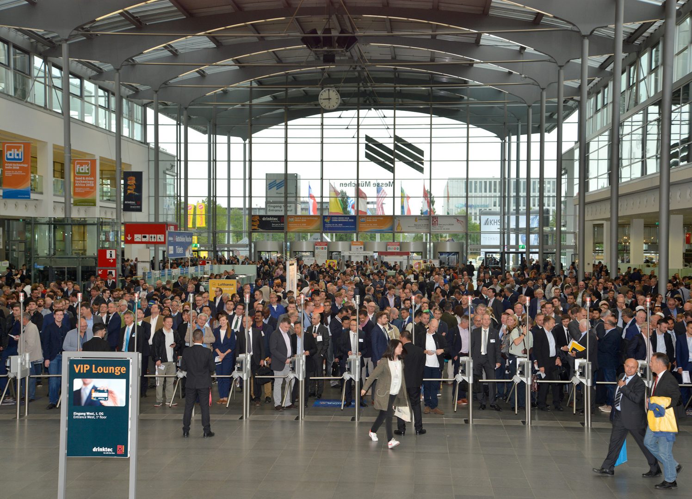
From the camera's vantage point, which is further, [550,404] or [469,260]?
[469,260]

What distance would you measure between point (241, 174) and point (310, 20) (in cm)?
1334

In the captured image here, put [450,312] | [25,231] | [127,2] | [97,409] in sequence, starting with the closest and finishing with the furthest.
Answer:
[97,409] < [450,312] < [127,2] < [25,231]

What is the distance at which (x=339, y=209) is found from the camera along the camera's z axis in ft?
141

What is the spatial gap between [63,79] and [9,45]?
638cm

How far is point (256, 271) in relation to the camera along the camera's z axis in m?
32.2

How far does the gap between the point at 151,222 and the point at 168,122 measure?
631 cm

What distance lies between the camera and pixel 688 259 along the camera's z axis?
2972 cm

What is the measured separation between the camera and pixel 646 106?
27516mm

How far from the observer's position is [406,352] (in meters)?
10.0

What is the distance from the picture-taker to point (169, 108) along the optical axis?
4319cm

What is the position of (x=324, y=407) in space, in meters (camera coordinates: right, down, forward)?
(-0.36, 2.74, 12.20)

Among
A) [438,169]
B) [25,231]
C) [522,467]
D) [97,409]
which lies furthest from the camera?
[438,169]

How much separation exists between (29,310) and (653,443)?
10.6m

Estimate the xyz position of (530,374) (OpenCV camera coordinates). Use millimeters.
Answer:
(2896, 1959, 11078)

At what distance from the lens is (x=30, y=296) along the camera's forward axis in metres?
16.3

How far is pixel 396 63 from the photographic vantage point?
128 feet

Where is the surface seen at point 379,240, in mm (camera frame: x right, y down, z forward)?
(2056, -525, 43219)

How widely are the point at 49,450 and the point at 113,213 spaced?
105 ft

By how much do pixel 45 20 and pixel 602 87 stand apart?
87.0 ft

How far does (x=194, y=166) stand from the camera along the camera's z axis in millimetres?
43625

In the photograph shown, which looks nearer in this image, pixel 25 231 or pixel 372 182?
pixel 25 231
